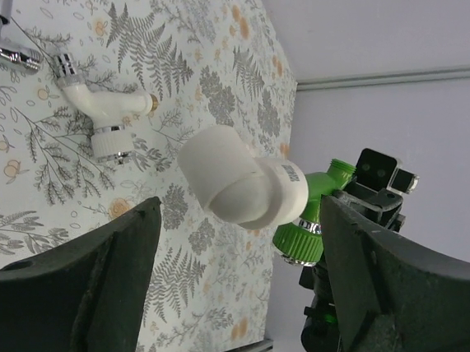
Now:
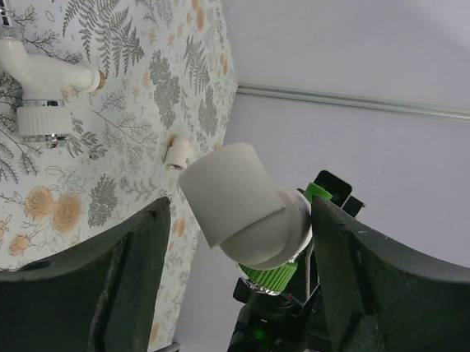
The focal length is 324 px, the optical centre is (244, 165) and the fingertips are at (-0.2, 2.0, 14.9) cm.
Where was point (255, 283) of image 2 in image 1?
[289, 257]
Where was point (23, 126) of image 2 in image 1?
[96, 150]
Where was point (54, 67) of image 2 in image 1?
[113, 99]
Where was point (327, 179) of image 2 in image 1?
[370, 157]
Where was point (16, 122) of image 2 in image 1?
[92, 148]
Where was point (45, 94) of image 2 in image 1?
[109, 121]
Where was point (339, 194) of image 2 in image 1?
[385, 170]
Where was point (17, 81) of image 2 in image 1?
[88, 116]
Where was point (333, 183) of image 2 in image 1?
[377, 160]
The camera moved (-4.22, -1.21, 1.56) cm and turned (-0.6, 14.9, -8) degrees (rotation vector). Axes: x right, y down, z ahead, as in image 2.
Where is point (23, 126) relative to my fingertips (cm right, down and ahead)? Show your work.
Same point in image 1: (96, 150)
Lens distortion: small
With the camera's turn undone = (96, 150) rotated by (0.6, -14.9, 8) degrees = (-18, 113)
Parallax in x = -18 - 23 = -41 px
Pixels from centre = -18 - 244 = -262 px
Depth = (focal length * move right - pixels from centre * move ahead) / parallax = (324 * (-4.22) - (-262) * 1.56) / (-41) = (-1367.28 - (-408.72)) / (-41) = -958.56 / (-41) = 23.4 cm
Right of the camera: about -16.2 cm
Down from the camera: about -2.9 cm
From the fingertips = (right, down, depth) - fingertips = (-16.2, -2.9, 23.4) - (-0.2, 2.0, 14.9) = (-16.0, -4.9, 8.5) cm
Between the fingers? no
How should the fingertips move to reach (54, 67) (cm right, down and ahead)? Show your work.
Same point in image 1: (113, 99)
Lens distortion: small
With the camera's turn undone = (113, 99) rotated by (0.6, -14.9, 8) degrees = (14, 58)
Parallax in x = 14 - 54 = -40 px
Pixels from centre = 14 - 244 = -230 px
Depth = (focal length * move right - pixels from centre * move ahead) / parallax = (324 * (-4.22) - (-230) * 1.56) / (-40) = (-1367.28 - (-358.8)) / (-40) = -1008.48 / (-40) = 25.2 cm
Right of the camera: about -15.0 cm
Down from the camera: about -7.7 cm
From the fingertips = (right, down, depth) - fingertips = (-15.0, -7.7, 25.2) - (-0.2, 2.0, 14.9) = (-14.8, -9.7, 10.3) cm
Between the fingers? no
